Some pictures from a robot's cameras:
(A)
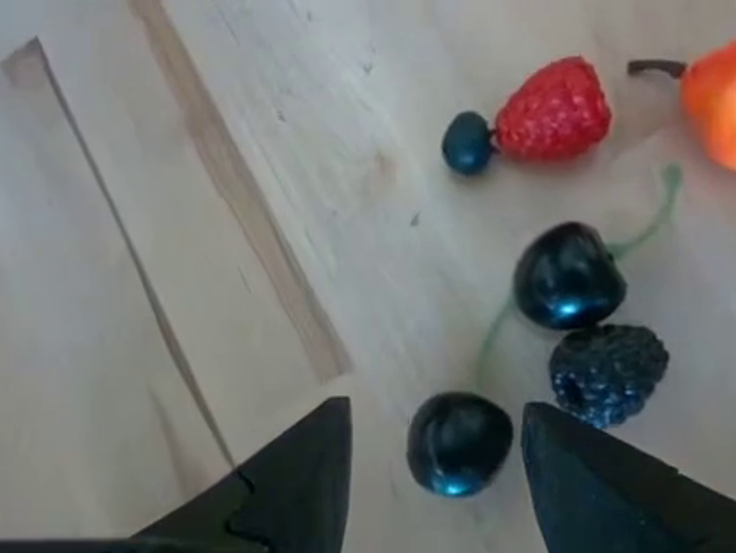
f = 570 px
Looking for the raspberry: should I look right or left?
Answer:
Right
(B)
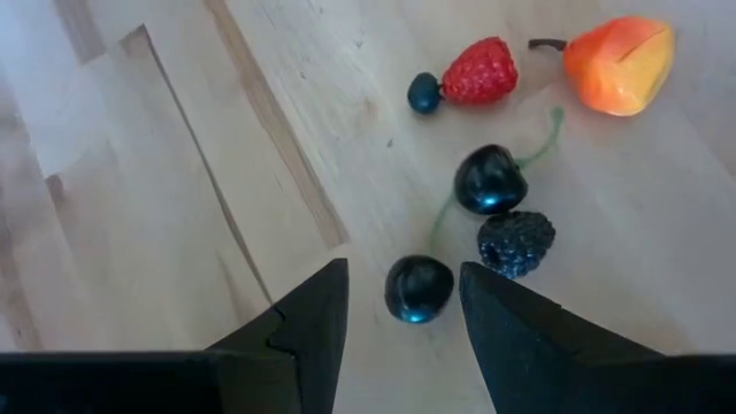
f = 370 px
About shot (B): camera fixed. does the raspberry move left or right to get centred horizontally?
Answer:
Left
